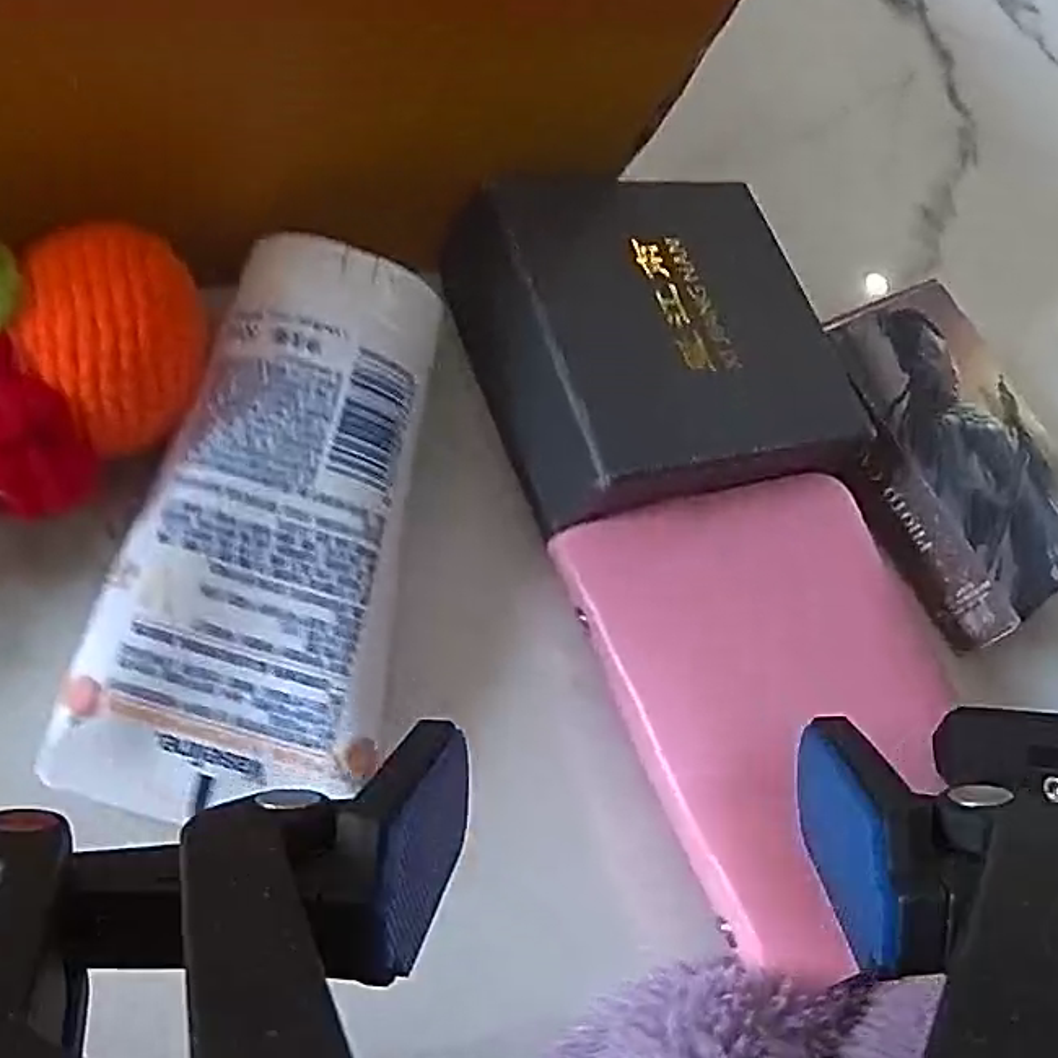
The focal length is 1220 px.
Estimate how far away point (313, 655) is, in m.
0.201
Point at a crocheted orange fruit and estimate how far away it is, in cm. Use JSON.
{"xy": [109, 332], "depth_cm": 18.7}
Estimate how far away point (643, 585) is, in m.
0.233
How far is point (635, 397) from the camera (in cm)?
23.9
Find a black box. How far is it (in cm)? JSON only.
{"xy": [655, 332], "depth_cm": 25.0}
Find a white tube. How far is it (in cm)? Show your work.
Location: (262, 510)
Endpoints: (147, 498), (397, 586)
Span in pixels = sqrt((397 - 147)**2 + (586 - 498)**2) = 265 px
Actual span ~ 4.7 cm
Distance = focal length * actual span / span in pixels = 1220 * 4.7 / 265 = 21.6 cm
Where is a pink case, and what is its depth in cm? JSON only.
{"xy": [734, 655], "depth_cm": 23.0}
